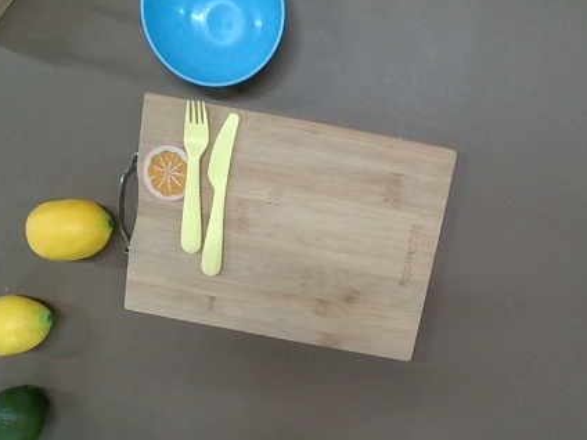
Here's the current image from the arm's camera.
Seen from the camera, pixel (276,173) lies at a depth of 57.6 centimetres.
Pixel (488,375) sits 58.8 centimetres from the camera.
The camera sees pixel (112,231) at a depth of 61.5 centimetres.
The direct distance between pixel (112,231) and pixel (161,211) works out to 6.7 centimetres.
